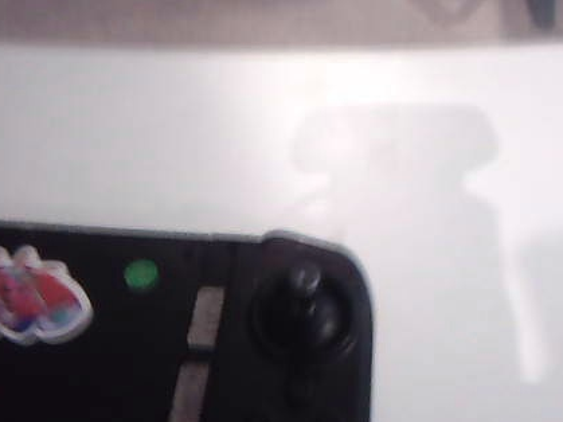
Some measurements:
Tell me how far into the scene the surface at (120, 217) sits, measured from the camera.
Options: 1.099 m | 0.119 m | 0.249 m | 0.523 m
0.249 m
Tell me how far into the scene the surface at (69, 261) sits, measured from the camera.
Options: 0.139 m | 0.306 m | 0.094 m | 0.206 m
0.206 m
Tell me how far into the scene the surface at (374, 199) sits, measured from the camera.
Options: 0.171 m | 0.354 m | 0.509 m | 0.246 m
0.246 m
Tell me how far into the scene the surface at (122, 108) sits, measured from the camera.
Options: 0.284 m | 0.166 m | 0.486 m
0.284 m
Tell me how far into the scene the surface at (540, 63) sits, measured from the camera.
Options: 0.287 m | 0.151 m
0.287 m
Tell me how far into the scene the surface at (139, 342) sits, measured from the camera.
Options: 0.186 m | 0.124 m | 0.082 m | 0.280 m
0.186 m
